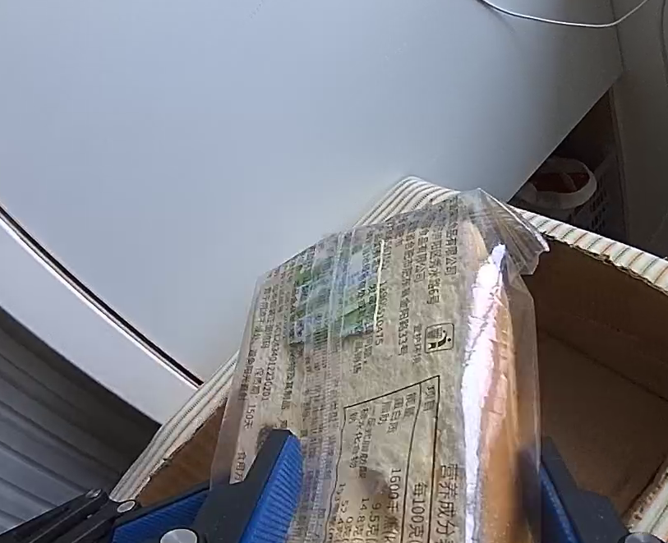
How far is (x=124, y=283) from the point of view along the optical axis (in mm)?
308

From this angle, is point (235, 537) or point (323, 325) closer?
point (235, 537)

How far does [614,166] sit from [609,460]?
621 millimetres

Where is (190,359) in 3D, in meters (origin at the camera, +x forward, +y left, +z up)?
(0.354, 0.105, -0.061)

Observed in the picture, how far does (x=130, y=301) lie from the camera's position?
12.34 inches

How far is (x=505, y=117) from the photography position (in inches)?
18.18

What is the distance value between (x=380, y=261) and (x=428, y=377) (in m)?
0.041

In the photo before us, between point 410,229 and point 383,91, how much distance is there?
0.270 m

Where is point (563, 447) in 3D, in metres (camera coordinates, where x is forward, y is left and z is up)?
(0.199, -0.101, -0.078)

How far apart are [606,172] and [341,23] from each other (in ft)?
1.697

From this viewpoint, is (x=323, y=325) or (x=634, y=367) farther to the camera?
(x=634, y=367)

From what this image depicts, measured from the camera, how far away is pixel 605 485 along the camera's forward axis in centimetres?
17.7

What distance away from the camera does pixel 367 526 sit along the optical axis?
95mm

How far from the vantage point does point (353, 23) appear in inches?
13.20

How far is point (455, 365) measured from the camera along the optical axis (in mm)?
101

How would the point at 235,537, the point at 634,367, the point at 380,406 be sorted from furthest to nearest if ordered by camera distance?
the point at 634,367
the point at 380,406
the point at 235,537

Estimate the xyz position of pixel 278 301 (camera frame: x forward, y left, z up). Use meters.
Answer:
(0.160, 0.017, -0.009)

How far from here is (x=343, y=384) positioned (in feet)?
0.398

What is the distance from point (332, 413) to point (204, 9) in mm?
263

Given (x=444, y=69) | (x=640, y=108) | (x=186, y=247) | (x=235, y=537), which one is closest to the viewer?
(x=235, y=537)

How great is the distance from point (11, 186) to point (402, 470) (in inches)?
10.41

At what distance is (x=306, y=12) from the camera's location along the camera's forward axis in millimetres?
313

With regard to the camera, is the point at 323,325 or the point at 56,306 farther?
the point at 56,306
